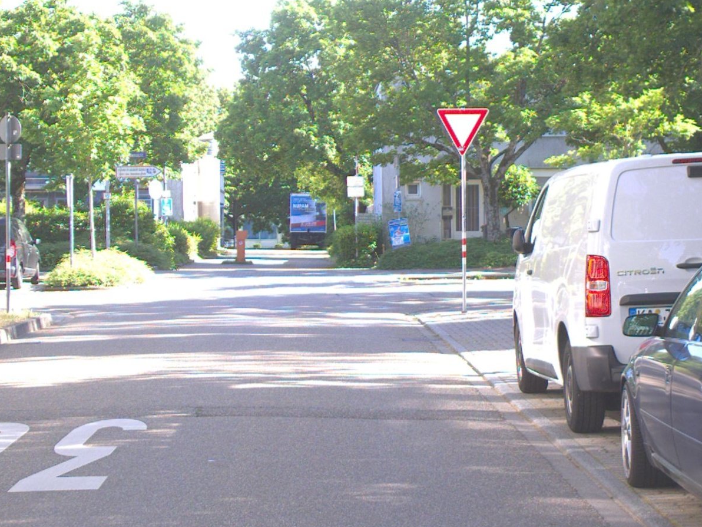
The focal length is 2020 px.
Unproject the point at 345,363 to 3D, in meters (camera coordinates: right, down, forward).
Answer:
(-0.05, 1.04, 21.08)

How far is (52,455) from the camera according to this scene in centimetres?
1313

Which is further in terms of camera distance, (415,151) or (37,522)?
(415,151)

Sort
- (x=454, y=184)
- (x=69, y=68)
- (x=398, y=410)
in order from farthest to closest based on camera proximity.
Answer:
1. (x=454, y=184)
2. (x=69, y=68)
3. (x=398, y=410)

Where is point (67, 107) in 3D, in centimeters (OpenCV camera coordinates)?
(-709, -386, 5031)

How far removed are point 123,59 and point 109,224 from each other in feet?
18.4

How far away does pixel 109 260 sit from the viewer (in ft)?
163

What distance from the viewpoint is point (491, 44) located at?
60016 mm

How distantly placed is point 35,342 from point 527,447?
12448 millimetres

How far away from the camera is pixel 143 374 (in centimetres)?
1954

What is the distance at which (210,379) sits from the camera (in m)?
18.7

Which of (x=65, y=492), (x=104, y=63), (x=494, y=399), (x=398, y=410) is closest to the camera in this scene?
(x=65, y=492)

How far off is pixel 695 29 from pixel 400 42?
23.3m

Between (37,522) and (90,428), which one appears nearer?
(37,522)

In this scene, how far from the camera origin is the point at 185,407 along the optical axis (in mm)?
16206

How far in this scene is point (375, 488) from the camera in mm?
11531

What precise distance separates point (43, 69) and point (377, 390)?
38.1 m

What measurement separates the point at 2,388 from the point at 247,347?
16.9ft

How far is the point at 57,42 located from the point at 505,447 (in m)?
42.6

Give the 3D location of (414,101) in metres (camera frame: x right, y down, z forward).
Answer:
(1.90, -4.76, 59.85)

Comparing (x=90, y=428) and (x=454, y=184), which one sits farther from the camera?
(x=454, y=184)

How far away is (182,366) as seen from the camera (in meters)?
20.3

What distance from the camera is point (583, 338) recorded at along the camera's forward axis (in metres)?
14.0
